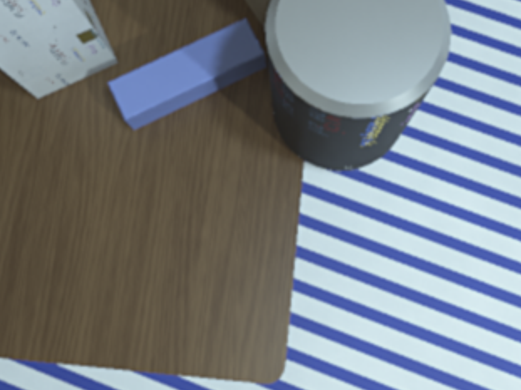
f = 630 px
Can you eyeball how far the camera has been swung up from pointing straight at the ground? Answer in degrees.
10
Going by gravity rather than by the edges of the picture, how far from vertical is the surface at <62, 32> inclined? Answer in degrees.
0
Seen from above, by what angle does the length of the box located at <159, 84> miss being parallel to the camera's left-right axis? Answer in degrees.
26
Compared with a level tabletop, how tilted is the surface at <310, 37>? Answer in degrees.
0
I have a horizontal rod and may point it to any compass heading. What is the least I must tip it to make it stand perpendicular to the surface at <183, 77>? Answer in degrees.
89
